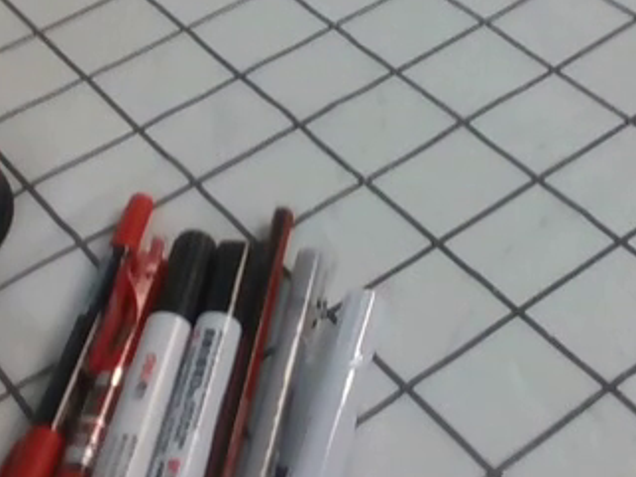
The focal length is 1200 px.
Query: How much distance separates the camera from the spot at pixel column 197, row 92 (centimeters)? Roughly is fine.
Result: approximately 48 centimeters
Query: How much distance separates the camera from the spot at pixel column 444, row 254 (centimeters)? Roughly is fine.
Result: approximately 41 centimeters
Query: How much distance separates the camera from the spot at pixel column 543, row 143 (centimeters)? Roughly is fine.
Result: approximately 45 centimeters
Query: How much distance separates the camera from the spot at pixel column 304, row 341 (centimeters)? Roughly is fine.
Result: approximately 38 centimeters
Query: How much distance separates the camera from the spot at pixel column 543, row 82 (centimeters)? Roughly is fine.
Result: approximately 47 centimeters
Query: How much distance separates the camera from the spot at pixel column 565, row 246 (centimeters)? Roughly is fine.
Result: approximately 41 centimeters
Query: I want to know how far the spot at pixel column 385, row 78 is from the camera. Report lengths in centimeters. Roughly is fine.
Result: approximately 48 centimeters
